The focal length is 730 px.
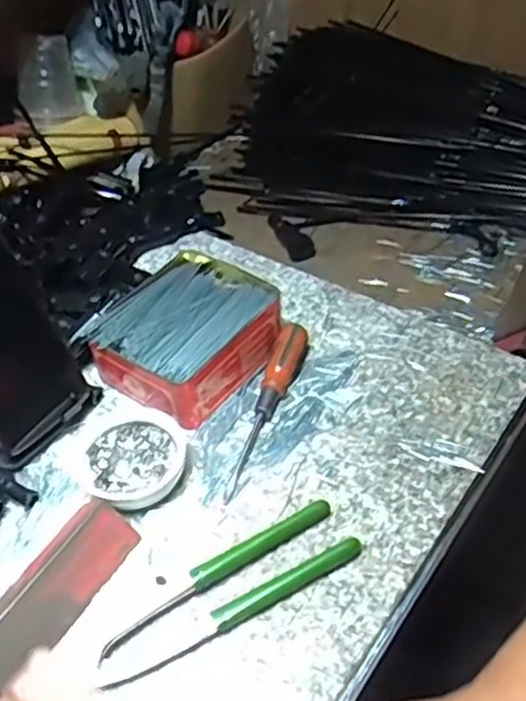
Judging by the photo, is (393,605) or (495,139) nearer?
(393,605)

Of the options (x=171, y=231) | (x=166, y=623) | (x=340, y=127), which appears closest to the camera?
(x=166, y=623)

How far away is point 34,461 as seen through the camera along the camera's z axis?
0.51 m

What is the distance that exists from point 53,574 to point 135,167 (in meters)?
0.48

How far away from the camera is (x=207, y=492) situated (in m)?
0.48

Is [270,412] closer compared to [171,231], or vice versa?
[270,412]

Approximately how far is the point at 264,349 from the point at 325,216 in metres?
0.24

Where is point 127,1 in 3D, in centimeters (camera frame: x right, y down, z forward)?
(-13.1, -33.6, 74.1)

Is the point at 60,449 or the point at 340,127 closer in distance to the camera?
the point at 60,449

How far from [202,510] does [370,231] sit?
14.36 inches

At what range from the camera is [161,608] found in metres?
0.41

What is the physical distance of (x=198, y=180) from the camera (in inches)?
31.11

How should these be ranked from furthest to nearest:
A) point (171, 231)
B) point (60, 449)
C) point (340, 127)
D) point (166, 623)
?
1. point (340, 127)
2. point (171, 231)
3. point (60, 449)
4. point (166, 623)

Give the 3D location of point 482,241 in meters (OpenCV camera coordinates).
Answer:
(0.206, -0.101, 0.699)

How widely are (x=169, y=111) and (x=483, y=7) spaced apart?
0.35 meters

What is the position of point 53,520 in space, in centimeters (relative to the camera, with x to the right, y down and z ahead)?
(-13.6, 11.0, 46.7)

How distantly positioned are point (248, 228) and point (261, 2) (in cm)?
30.2

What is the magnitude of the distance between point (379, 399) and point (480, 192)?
274mm

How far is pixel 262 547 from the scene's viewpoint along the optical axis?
17.38 inches

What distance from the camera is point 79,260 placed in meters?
0.60

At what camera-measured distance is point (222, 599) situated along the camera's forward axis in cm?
41.9

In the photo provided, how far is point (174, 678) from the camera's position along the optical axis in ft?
1.28

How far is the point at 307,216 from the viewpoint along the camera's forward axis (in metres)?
0.76
